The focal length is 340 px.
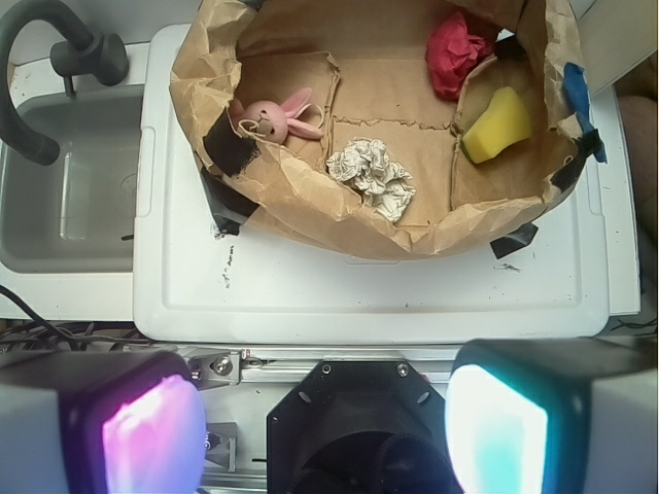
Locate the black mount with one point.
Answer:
(355, 426)

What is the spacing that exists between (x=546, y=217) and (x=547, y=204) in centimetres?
14.8

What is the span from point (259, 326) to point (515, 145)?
0.262 metres

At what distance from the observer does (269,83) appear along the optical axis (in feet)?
0.971

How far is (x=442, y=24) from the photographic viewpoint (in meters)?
0.277

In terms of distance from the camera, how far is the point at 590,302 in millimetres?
276

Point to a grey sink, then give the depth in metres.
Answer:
(72, 185), 0.378 metres

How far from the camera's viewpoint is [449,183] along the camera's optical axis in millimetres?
284

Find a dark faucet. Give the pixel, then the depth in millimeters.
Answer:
(57, 62), 298 millimeters

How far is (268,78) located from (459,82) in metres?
0.163

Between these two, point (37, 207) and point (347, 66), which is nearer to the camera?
point (347, 66)

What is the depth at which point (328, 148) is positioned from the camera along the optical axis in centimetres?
28.8

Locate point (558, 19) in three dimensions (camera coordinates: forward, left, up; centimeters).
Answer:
(18.5, -14.9, 14.2)

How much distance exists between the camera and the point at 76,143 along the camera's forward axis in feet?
1.244

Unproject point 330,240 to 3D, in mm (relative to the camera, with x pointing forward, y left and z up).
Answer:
(185, -9, 6)

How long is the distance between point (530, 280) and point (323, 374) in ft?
0.625

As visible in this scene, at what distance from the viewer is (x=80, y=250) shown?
36.1 centimetres

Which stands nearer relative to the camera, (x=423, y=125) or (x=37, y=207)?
(x=423, y=125)

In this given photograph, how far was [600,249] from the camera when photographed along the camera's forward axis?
28.1 cm
